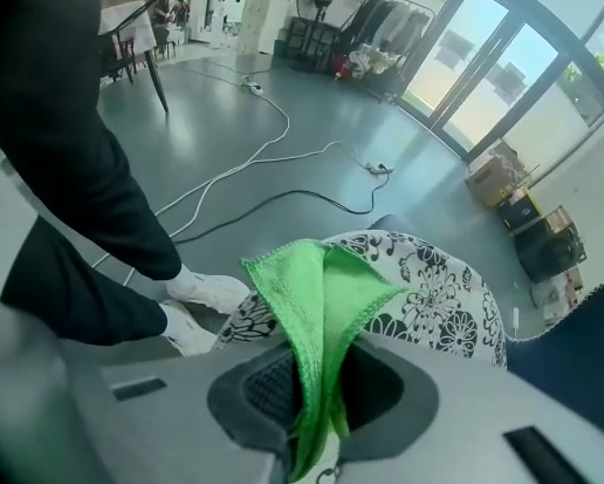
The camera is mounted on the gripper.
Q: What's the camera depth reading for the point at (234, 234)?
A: 63.1 cm
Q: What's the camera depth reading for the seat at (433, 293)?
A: 17.5 cm
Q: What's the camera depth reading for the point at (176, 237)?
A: 57.6 cm
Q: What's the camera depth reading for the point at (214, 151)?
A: 79.0 cm
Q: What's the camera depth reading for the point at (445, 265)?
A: 18.4 cm
